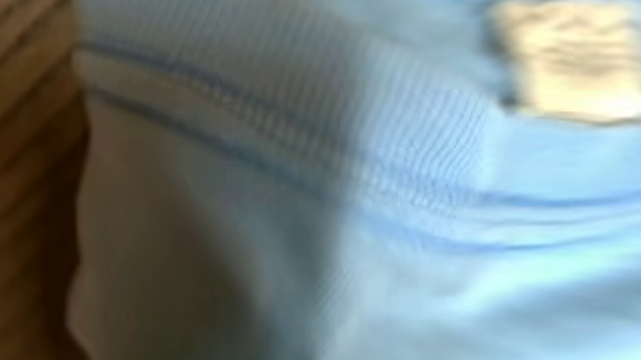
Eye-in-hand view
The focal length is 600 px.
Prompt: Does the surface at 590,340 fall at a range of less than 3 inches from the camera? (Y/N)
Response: N

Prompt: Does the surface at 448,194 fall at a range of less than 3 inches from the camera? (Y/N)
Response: N

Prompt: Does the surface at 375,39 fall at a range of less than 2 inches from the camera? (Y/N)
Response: N

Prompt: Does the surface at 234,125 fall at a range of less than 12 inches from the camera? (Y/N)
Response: Y

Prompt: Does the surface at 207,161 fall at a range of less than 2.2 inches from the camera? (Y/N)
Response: N

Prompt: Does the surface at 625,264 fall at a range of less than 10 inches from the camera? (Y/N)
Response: Y

